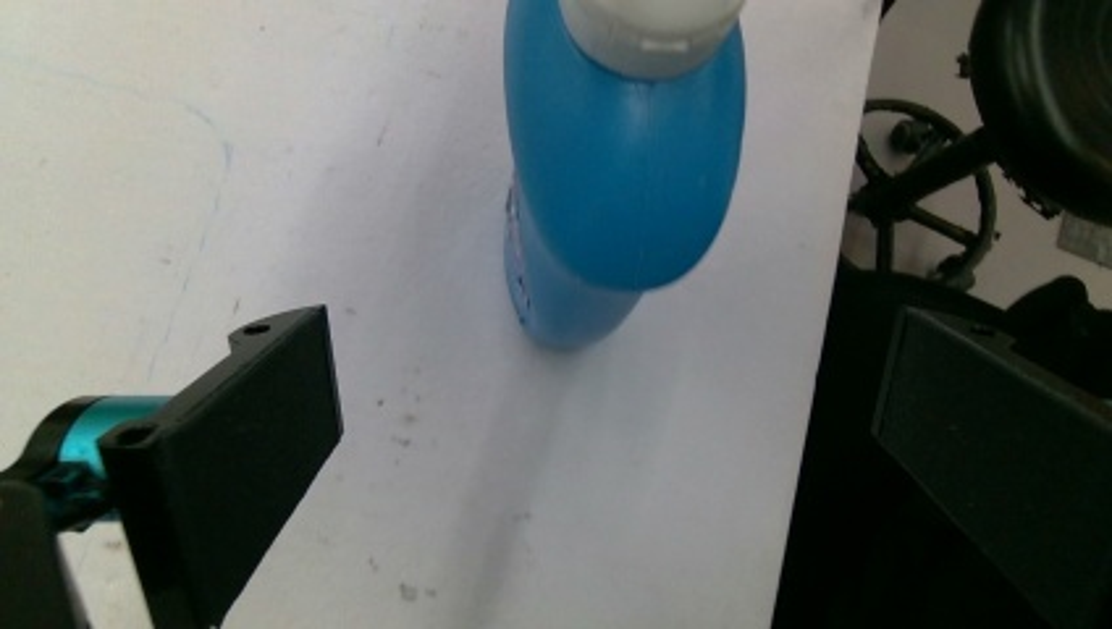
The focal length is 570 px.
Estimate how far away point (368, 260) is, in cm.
26.9
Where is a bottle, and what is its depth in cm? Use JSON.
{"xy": [622, 66], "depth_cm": 9.9}
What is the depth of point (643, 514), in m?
0.26
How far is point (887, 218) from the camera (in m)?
0.91
